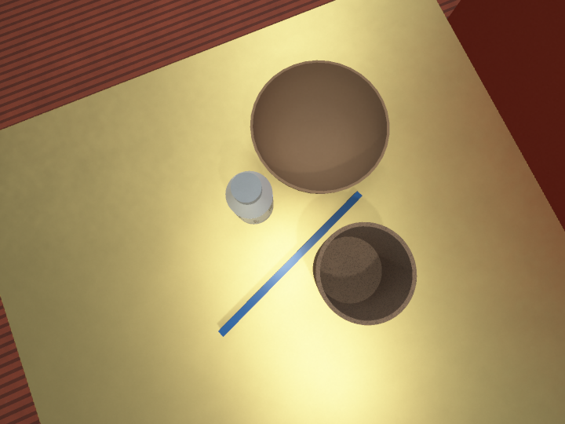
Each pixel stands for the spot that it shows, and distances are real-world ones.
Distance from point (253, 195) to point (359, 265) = 18 cm
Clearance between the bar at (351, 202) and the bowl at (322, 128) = 2 cm
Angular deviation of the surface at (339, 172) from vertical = 48°
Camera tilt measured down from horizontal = 82°
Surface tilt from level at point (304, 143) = 0°
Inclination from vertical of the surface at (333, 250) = 90°
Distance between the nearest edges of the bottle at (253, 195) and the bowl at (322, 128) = 1 cm
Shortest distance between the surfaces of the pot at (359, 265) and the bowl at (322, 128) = 4 cm
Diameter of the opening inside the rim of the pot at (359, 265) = 9 cm
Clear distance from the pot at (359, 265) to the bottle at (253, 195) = 7 cm
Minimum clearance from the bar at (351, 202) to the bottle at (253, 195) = 6 cm
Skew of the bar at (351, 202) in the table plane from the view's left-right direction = 45°
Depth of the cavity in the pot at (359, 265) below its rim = 8 cm
